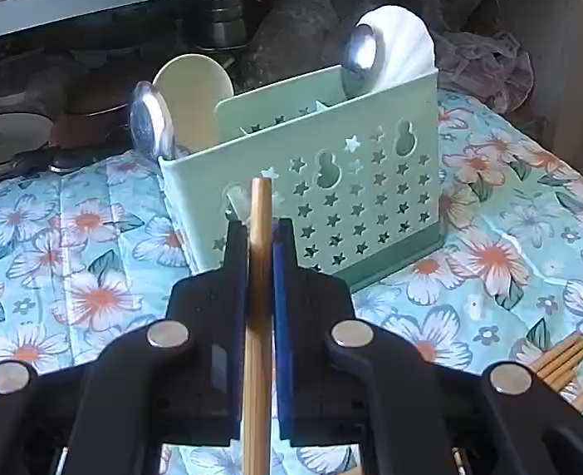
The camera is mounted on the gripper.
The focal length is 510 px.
Estimate the distance that separates the point at column 260, row 465 and the point at column 455, row 135. (in cm) Don't use digits.
forty-five centimetres
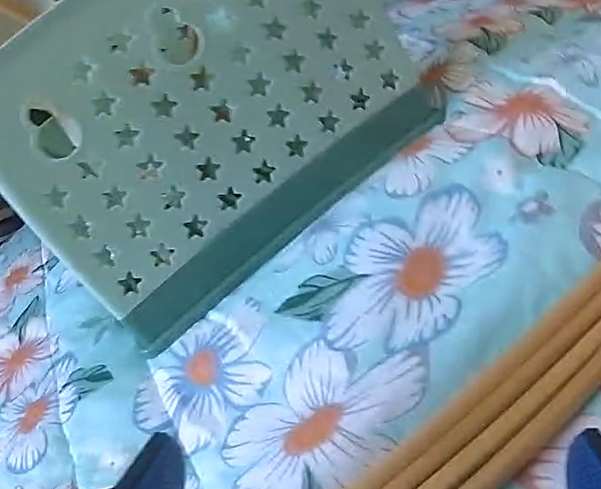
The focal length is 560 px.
Estimate the distance that separates the point at column 53, row 441 and the point at column 121, row 206. (in cm) Don't use digits.
eleven centimetres
